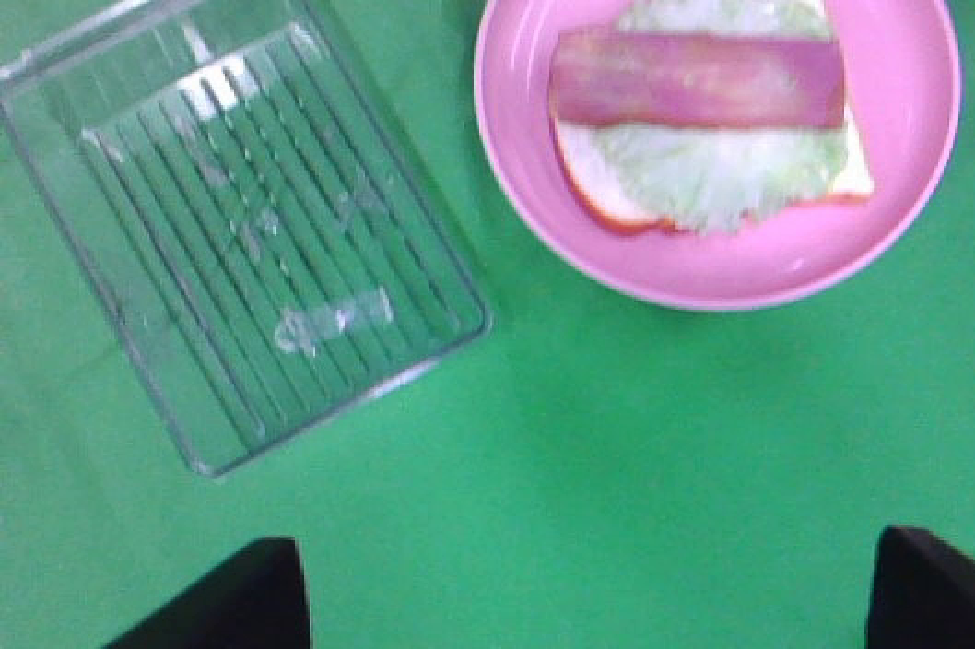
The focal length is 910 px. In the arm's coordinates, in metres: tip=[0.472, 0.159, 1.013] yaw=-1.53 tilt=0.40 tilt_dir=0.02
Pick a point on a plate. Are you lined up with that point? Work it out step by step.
Plate: at (887, 6)
Where the gripper would land: (566, 451)
Offset right in the image ≈ 0.140 m
Offset up in the image ≈ 0.201 m
Image right, in the arm's axes = (cos(yaw), sin(yaw)) = (cos(-1.53), sin(-1.53)) = (0.041, -0.999)
Image up, in the arm's axes = (-sin(yaw), cos(yaw)) = (0.999, 0.041)
Move = offset right × image right + offset up × image up = 0.140 × (0.041, -0.999) + 0.201 × (0.999, 0.041) = (0.207, -0.132) m
New position = tip + move = (0.472, 0.159) + (0.207, -0.132) = (0.679, 0.027) m
Length of the move = √(0.207² + (-0.132)²) = 0.246 m
Lined up (within 0.02 m)? 0.246 ≥ 0.02, so no
